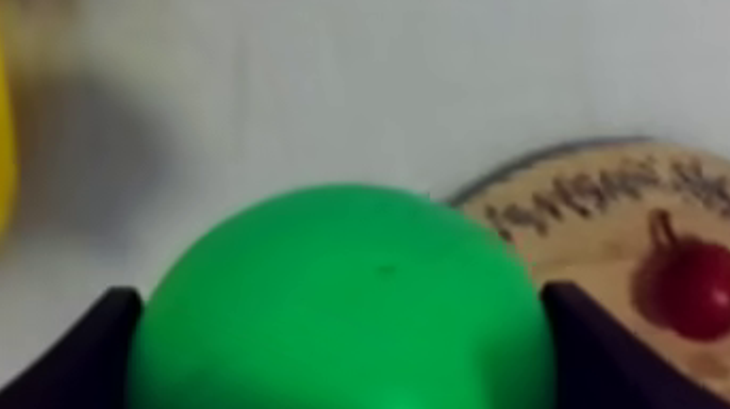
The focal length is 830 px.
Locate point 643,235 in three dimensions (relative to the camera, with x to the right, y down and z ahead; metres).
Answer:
(0.145, 0.017, 0.413)

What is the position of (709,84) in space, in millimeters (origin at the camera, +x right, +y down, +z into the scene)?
(192, -65, 425)

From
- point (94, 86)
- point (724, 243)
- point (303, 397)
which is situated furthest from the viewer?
point (724, 243)

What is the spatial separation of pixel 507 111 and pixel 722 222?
0.14 m

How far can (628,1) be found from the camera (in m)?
0.41

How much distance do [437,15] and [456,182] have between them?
82 mm

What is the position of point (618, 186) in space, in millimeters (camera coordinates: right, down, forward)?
(129, -8, 408)

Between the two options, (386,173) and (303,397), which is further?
(386,173)

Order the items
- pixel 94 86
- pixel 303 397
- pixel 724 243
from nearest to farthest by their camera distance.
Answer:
pixel 303 397 < pixel 94 86 < pixel 724 243

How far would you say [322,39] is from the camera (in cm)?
38.9

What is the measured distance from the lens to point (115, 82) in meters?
0.37

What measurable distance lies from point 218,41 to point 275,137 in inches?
2.09

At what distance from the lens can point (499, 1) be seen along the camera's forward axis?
403mm

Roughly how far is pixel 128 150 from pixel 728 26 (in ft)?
1.08

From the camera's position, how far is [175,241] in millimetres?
384

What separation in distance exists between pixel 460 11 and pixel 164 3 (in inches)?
5.69

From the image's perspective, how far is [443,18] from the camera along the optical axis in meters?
0.40

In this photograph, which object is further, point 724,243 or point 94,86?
point 724,243

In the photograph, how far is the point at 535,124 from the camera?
1.342 feet

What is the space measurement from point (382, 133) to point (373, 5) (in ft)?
0.20

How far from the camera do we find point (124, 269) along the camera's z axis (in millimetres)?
380

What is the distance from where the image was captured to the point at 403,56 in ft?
1.30

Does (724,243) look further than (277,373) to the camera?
Yes
